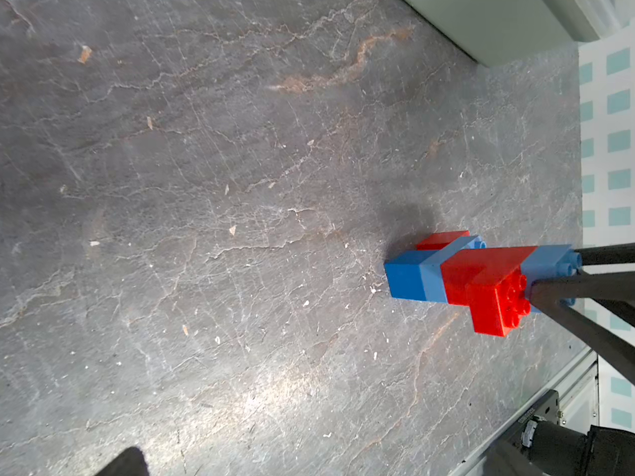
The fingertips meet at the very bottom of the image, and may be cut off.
- The light-blue lego brick located at (555,260) is to the right of the end effector, true? True or false?
- true
- Along the tool's pointing axis, how far past the tip is the light-blue lego brick located at (555,260)? No need to be exact.
- It's 133 millimeters.
